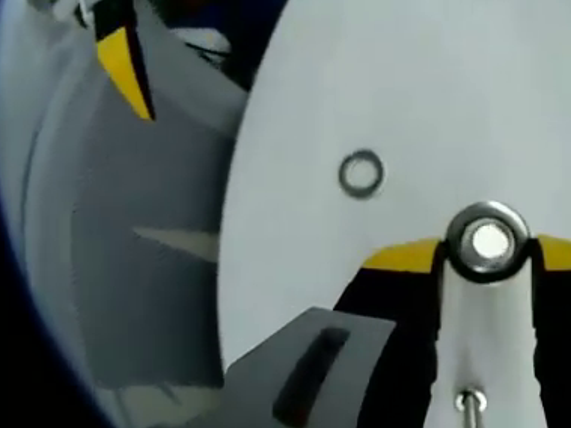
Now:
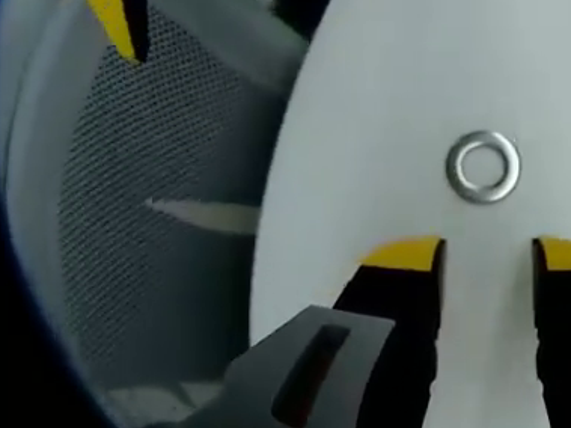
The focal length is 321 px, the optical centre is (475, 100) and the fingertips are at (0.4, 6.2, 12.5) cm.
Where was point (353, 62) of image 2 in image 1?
[279, 109]
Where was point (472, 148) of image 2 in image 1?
[356, 161]
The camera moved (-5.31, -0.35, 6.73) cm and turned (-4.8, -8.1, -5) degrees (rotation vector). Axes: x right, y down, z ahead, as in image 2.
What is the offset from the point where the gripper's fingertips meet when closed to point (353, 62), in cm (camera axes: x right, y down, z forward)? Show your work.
Same point in image 1: (279, 109)
Lens distortion: too large to triangulate
Depth by eye ≈ 18.8 cm
Right of the camera ≈ -7.6 cm
Down from the camera ≈ -2.4 cm
Offset = (right, down, depth) - fingertips = (-7.6, -2.4, 18.8) - (0.4, 6.2, 12.5) = (-8.0, -8.6, 6.3) cm
If I closed now, would that point be between the fingertips? no
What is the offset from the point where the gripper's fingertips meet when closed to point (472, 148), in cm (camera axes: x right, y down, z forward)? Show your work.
Same point in image 1: (356, 161)
Lens distortion: too large to triangulate
Depth by eye ≈ 16.0 cm
Right of the camera = (x - centre x) * depth / focal length = (472 - 475) * 16.0 / 321 = -0.1 cm
Down from the camera = (y - centre y) * depth / focal length = (148 - 100) * 16.0 / 321 = 2.4 cm
Offset = (right, down, depth) - fingertips = (-0.1, 2.4, 16.0) - (0.4, 6.2, 12.5) = (-0.5, -3.8, 3.5) cm
If I closed now, would that point be between the fingertips? no
